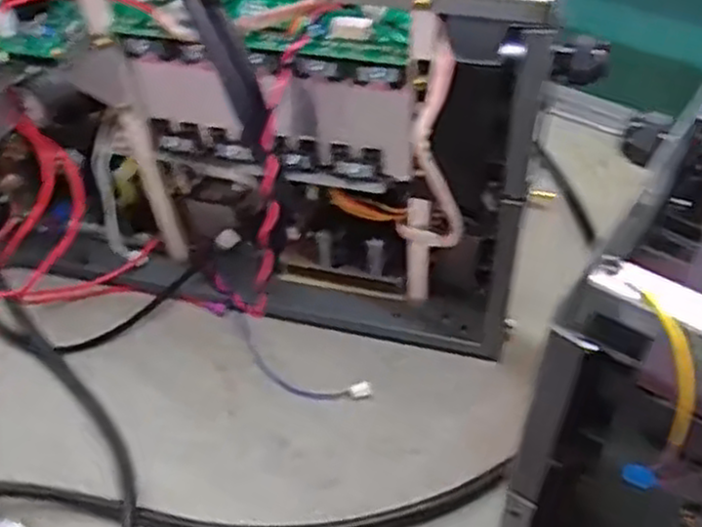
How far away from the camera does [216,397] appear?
1.973 feet

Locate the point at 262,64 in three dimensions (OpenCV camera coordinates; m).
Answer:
(-0.058, -0.129, 0.490)

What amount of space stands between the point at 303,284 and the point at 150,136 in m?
0.177

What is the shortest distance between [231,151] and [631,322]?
1.141 feet

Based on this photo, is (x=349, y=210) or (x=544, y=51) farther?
(x=349, y=210)

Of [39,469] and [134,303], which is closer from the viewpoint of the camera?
[39,469]

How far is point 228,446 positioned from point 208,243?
0.576 ft

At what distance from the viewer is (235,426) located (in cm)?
58.9

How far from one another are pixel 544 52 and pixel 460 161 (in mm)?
99

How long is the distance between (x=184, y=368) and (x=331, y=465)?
145 mm

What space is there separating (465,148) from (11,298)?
1.254 feet

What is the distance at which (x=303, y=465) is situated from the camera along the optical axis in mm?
563

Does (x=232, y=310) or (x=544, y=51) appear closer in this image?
(x=544, y=51)

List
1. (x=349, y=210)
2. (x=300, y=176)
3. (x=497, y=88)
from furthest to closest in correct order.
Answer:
(x=349, y=210) → (x=300, y=176) → (x=497, y=88)

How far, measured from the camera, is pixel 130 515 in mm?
518

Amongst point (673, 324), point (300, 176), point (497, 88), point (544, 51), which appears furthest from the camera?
point (300, 176)

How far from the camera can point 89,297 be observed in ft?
2.203

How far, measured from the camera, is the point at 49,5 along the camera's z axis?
527 millimetres

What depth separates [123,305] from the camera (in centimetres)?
67.5

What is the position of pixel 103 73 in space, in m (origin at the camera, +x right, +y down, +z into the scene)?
(-0.228, -0.175, 0.696)

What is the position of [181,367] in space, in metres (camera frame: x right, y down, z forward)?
(-0.136, 0.083, 0.615)

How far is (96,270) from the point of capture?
2.206 feet

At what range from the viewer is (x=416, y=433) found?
571 mm
